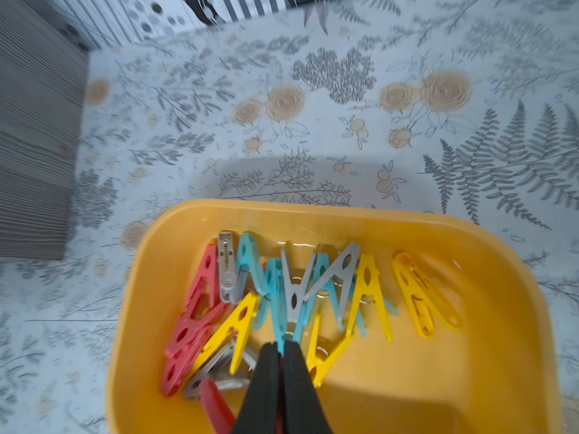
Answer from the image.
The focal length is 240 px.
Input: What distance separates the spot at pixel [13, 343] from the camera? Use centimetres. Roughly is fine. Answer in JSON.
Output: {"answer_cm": 26}
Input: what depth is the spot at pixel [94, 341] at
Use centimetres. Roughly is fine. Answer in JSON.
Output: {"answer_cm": 24}
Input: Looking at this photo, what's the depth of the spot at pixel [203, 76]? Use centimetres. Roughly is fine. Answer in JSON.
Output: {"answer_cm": 29}
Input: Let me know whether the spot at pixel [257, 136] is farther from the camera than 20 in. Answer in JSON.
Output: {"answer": false}
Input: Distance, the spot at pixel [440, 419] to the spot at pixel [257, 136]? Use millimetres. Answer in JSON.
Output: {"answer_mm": 264}
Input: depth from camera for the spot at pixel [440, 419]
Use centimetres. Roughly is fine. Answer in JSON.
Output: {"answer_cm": 17}
